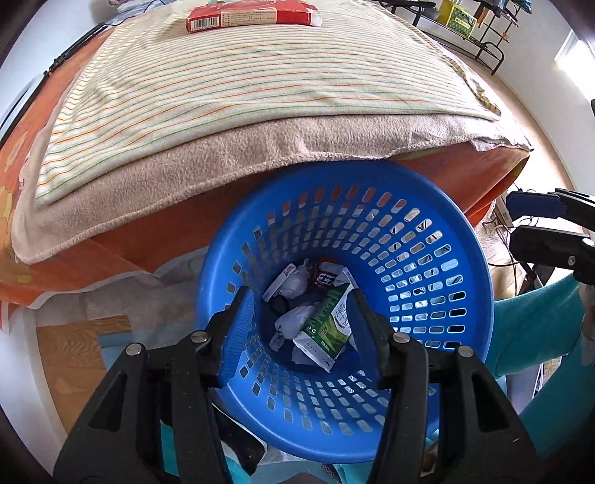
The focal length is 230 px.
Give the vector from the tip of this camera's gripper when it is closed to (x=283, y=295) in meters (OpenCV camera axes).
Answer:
(-0.024, 0.062, 0.230)

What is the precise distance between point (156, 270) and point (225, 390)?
187mm

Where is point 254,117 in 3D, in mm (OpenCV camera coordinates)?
(-24, -64, 112)

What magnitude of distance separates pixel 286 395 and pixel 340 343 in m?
0.158

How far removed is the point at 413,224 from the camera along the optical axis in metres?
0.232

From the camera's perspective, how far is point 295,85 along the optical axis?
0.129 meters

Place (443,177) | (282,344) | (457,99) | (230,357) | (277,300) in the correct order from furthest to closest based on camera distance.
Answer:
1. (277,300)
2. (282,344)
3. (443,177)
4. (457,99)
5. (230,357)

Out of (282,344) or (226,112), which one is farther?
(282,344)

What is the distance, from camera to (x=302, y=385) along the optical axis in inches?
9.87

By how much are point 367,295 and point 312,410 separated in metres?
0.247

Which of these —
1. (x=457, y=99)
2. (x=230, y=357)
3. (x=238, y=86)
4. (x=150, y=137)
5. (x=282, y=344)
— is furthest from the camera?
(x=282, y=344)

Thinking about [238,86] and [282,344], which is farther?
[282,344]

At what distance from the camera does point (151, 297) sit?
0.344 m

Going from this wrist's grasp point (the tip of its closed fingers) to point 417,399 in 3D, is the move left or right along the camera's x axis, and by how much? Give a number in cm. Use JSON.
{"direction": "right", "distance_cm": 3.4}

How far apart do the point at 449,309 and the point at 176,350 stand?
0.255 metres

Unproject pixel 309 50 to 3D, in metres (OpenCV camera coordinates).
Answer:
(0.010, -0.161, 0.152)

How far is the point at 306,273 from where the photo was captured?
37.8 cm

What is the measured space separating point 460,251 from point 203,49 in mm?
309

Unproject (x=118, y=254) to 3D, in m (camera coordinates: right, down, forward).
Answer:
(-0.171, 0.018, 0.168)

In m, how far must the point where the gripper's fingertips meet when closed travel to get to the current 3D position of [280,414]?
0.106

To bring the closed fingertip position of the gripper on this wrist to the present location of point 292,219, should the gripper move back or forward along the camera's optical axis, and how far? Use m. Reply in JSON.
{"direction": "forward", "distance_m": 0.108}

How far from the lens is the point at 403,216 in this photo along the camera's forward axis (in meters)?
0.234

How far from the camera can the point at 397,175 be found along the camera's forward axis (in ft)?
0.629

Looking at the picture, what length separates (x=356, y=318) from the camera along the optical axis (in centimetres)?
10.1

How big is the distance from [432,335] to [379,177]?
189 mm

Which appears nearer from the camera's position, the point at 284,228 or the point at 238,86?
the point at 238,86

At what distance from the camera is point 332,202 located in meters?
0.237
